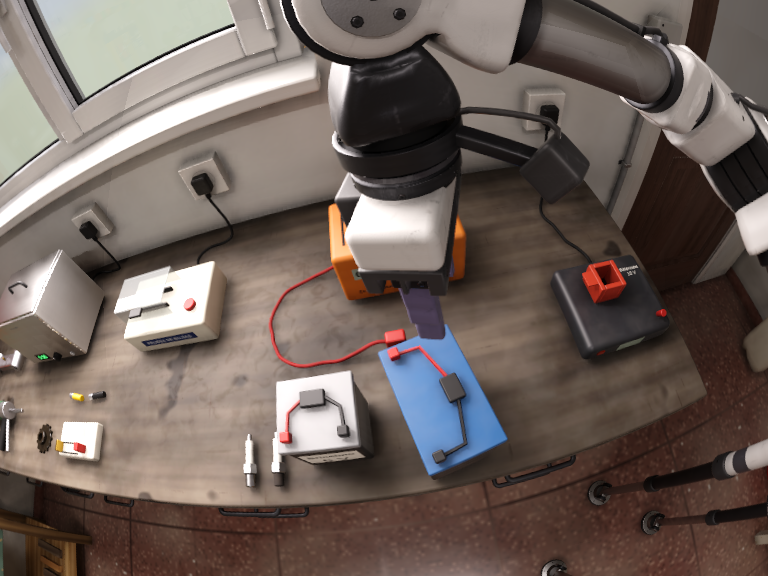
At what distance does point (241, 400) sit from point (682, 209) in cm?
144.8

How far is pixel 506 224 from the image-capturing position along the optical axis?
64.4cm

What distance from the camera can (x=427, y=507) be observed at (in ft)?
3.630

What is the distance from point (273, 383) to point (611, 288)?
53.0 cm

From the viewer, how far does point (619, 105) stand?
616mm

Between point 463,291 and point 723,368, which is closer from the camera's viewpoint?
point 463,291

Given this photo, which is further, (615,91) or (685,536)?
(685,536)

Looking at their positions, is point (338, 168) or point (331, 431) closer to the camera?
point (331, 431)

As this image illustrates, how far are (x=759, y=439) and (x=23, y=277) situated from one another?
2723 mm

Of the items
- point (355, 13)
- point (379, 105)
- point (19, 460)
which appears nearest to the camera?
point (355, 13)

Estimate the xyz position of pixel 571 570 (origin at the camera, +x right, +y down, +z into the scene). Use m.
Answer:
(0.664, 1.000, 0.861)

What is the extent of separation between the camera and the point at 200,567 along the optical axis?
1013mm

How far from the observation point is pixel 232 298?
0.638 m

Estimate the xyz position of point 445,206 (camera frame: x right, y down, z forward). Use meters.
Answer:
(0.032, -0.042, 0.179)

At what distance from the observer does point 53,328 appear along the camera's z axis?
517 millimetres

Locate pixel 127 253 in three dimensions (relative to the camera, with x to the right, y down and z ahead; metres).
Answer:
(-0.682, -0.092, 0.778)

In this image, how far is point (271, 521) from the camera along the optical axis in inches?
44.50

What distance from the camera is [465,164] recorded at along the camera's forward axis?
0.733m

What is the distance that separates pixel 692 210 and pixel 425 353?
1.291 metres

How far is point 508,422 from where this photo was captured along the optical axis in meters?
0.441

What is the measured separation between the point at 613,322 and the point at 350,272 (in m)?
0.404

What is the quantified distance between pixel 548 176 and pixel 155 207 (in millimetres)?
819

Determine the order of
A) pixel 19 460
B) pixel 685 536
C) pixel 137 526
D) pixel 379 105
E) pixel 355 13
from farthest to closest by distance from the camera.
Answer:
pixel 137 526
pixel 685 536
pixel 19 460
pixel 379 105
pixel 355 13
